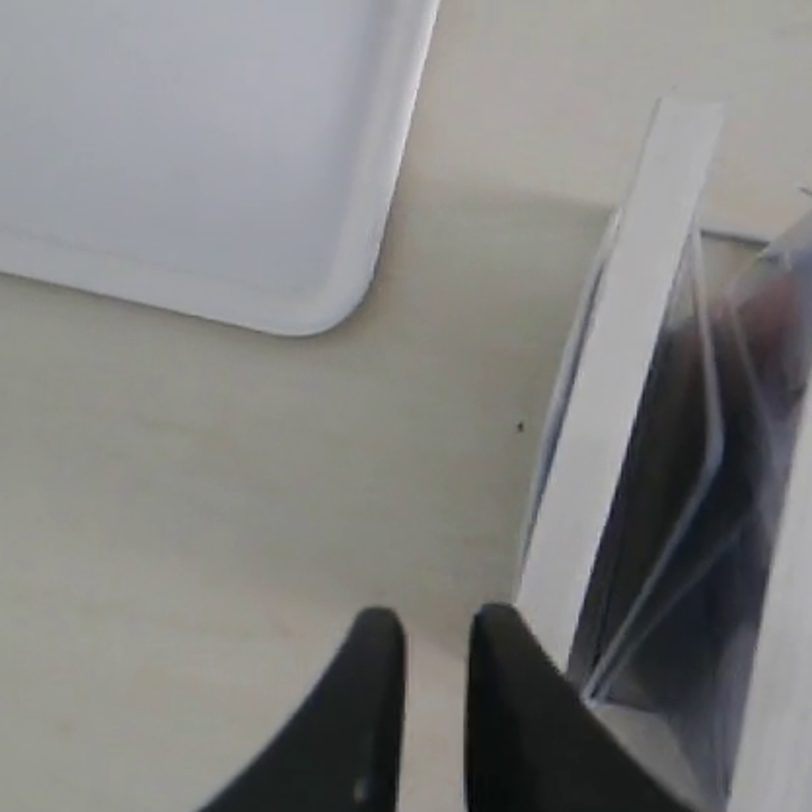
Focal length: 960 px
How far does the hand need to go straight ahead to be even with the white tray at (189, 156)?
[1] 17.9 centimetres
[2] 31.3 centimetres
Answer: [2] 31.3 centimetres
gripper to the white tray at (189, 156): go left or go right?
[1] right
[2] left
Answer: [2] left
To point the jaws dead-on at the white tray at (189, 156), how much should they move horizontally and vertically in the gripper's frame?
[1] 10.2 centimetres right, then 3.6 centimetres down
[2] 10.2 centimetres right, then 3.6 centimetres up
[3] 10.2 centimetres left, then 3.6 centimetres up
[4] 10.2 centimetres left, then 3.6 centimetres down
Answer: [3] 10.2 centimetres left, then 3.6 centimetres up
